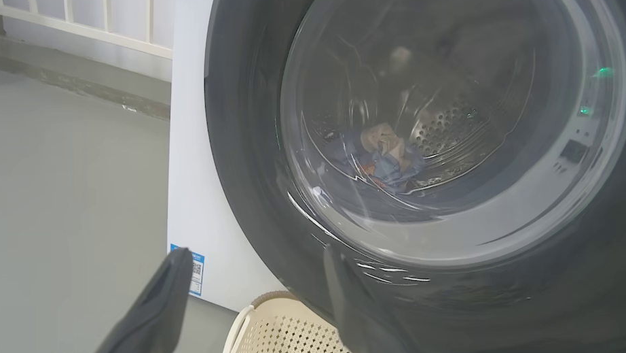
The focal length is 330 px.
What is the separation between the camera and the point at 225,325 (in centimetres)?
57.1

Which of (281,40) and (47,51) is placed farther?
(47,51)

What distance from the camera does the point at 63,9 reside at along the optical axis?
3.729 ft

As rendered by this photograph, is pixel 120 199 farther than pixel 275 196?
Yes

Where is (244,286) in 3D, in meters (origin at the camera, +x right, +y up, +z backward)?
(-0.114, -0.187, -0.542)

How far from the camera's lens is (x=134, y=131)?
104.2cm

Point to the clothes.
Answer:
[380,156]

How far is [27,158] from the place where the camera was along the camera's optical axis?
79.2cm

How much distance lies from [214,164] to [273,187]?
92mm

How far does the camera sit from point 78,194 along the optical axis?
740mm

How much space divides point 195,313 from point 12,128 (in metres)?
0.861

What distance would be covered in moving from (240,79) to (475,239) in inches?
13.67

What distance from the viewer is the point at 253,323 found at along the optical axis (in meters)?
0.479

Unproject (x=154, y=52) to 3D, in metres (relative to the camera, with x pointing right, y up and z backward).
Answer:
(-0.563, 0.444, -1.137)

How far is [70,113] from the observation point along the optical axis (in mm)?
1033

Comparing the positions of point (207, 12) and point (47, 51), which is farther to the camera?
point (47, 51)

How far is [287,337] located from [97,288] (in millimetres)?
360

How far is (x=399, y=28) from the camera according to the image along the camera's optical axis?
36.8cm
